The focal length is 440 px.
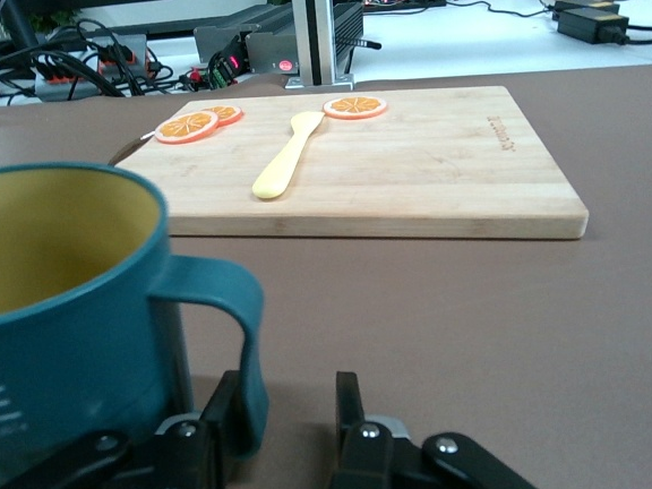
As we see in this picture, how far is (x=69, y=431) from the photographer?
0.097m

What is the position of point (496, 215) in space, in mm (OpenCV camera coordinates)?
(96, -16, 248)

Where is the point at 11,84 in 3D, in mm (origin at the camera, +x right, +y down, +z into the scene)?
(-486, -248, 664)

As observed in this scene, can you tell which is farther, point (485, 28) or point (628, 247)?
point (485, 28)

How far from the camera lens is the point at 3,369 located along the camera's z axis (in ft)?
0.265

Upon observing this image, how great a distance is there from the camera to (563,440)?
15.4cm

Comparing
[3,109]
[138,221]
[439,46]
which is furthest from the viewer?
[439,46]

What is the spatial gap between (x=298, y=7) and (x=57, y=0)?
0.580 meters

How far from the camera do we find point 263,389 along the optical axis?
0.497 ft

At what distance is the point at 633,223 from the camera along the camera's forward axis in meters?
0.257

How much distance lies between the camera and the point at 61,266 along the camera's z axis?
0.139 meters

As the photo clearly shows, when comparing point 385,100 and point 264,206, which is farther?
point 385,100

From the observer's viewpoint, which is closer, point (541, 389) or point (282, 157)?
point (541, 389)

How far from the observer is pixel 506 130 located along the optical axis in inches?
13.38

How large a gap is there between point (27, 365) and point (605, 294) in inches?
9.08

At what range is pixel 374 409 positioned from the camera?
0.559 ft

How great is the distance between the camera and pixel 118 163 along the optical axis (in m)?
0.352

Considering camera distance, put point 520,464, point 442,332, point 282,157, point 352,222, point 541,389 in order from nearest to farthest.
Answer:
1. point 520,464
2. point 541,389
3. point 442,332
4. point 352,222
5. point 282,157

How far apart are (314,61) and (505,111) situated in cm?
22.8

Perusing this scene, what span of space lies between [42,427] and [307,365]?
11.2 centimetres

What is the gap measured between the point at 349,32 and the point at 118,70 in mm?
353

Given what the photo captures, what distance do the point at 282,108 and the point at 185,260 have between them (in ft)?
1.133

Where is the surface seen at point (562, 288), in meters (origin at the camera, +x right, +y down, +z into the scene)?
(0.116, 0.022, 0.217)
